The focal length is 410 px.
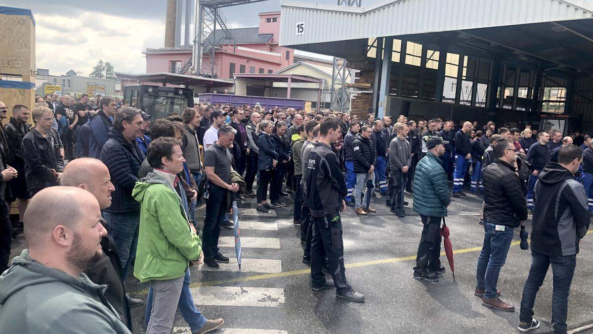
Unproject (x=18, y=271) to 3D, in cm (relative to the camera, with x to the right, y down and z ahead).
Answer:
(-98, 37, 145)

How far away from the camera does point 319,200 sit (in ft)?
16.7

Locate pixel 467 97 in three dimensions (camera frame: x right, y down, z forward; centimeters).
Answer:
(1025, -418, 2461)

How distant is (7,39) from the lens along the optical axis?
7.14 metres

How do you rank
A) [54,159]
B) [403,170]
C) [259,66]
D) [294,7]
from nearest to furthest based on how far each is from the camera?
[54,159] → [403,170] → [294,7] → [259,66]

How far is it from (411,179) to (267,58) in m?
45.4

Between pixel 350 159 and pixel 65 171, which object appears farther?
pixel 350 159

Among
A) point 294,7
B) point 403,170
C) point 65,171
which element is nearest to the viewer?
point 65,171

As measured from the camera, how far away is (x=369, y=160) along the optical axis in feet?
30.5

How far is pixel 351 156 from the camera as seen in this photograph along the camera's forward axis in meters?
9.59

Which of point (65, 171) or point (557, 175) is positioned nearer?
point (65, 171)

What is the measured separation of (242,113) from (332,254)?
5.87m

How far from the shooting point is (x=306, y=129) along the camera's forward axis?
25.9ft

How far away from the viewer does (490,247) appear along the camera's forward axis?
5137mm

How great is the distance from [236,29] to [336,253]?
2574 inches

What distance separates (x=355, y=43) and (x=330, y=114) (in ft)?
19.8

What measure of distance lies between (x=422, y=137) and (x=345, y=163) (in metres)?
3.52

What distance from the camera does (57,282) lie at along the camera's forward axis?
147 centimetres

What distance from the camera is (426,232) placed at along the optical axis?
19.0 ft

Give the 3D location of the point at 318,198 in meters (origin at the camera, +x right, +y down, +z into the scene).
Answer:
(0.27, 0.39, 5.08)

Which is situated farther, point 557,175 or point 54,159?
point 54,159

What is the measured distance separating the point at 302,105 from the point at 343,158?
1877 cm

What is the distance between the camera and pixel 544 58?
70.8 ft
